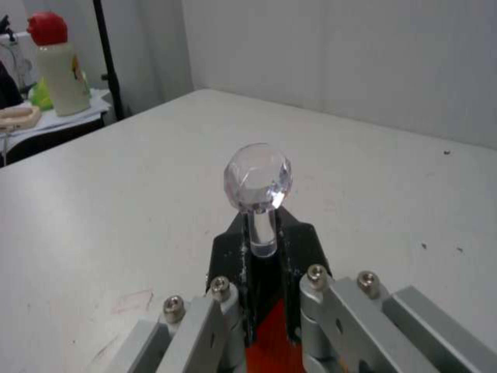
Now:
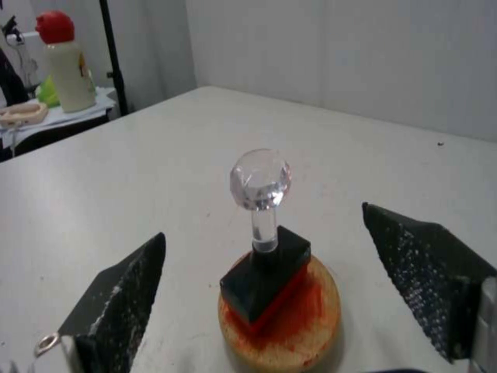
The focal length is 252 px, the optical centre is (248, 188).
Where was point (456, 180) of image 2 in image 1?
[465, 190]
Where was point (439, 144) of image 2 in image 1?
[445, 152]
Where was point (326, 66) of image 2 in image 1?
[328, 69]
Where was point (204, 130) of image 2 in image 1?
[202, 136]
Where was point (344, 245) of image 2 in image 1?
[351, 262]
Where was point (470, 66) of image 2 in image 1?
[478, 71]
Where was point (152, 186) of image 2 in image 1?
[149, 197]
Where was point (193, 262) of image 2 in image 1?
[194, 283]
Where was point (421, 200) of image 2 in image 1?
[429, 212]
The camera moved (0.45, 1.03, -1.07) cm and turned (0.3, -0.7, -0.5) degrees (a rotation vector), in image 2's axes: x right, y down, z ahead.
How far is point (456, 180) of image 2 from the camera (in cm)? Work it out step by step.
Match in image 1: (465, 190)
Lens distortion: small
Without the rotation = (465, 190) rotated by (-0.3, 0.7, 0.5) degrees = (470, 193)
Parallax in x = 470 − 456 = 14 px
Pixels from centre = 470 − 248 = 222 px
Depth = (focal length × move right − pixels from centre × move ahead) / parallax = (252 × 0.45 − 222 × (-1.07)) / 14 = (113.4 − (-237.54)) / 14 = 350.94 / 14 = 25.1 cm
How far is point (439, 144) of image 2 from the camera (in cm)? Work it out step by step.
Match in image 1: (445, 152)
Lens distortion: small, but non-square pixels can throw off triangulation
Estimated depth ≈ 30.2 cm
